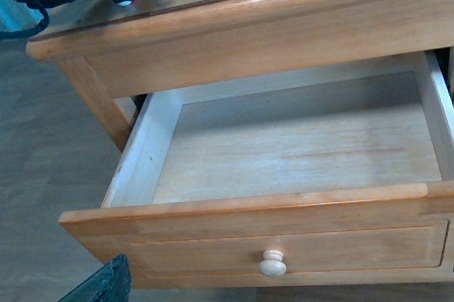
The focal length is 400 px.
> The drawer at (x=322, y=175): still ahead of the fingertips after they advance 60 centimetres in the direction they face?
No
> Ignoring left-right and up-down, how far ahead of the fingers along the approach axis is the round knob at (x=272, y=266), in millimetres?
About 184 millimetres along the axis.
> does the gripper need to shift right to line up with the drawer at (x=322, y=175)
Yes
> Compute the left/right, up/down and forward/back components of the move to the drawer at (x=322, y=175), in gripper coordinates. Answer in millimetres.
Shift 67 millimetres right, 159 millimetres down and 318 millimetres forward.
